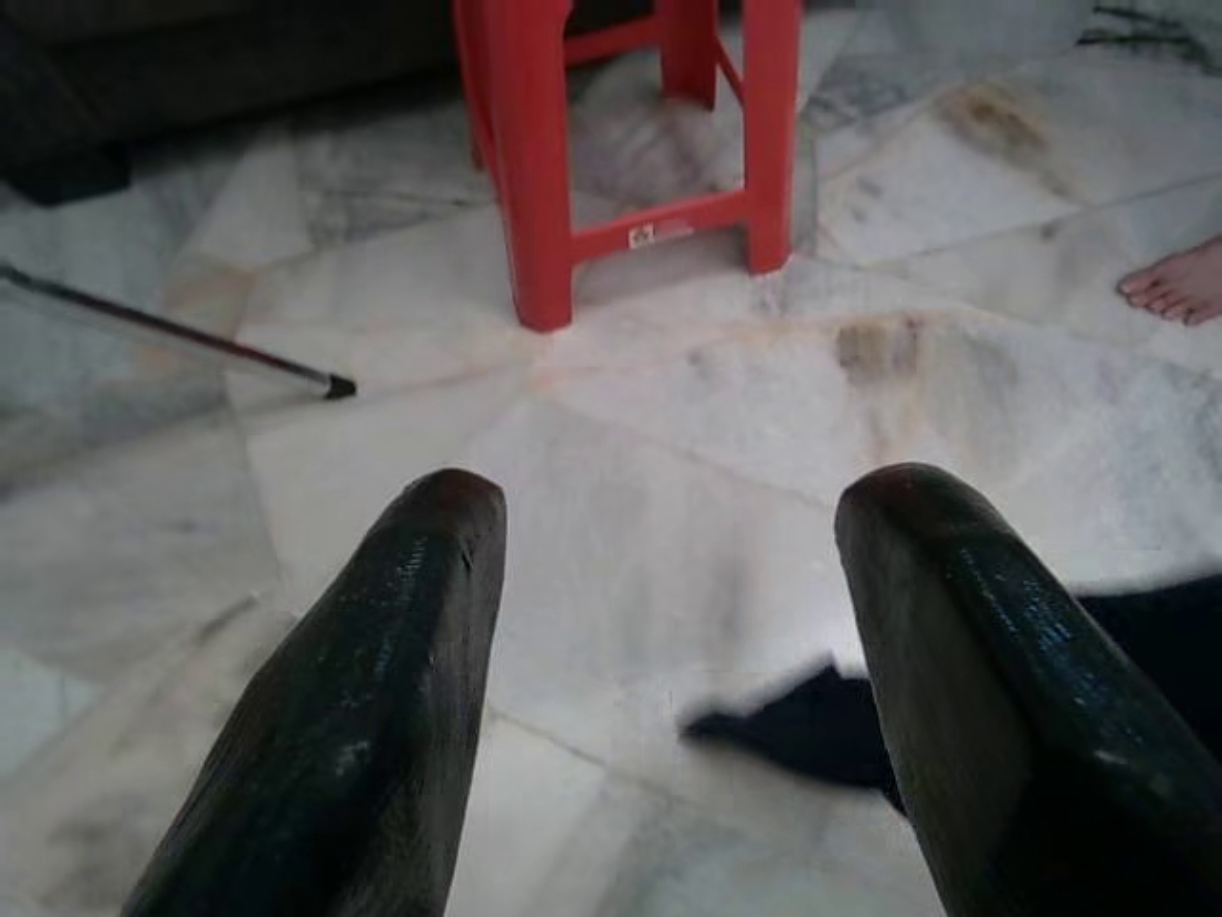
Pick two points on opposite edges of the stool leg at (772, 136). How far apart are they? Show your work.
Physical span ≈ 5.3 cm
Opposite edges: (745, 136), (795, 136)
Span in the image = 795 - 745 = 50 px
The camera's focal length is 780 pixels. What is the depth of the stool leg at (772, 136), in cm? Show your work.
Distance = focal length · physical span / span in the image = 780 · 5.3 / 50 = 82.7 cm
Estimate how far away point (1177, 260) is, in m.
0.906
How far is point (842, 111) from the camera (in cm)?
106.2
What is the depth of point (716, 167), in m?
1.021
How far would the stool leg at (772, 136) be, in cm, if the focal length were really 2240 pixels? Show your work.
Distance = focal length · physical span / span in the image = 2240 · 5.3 / 50 = 237.4 cm
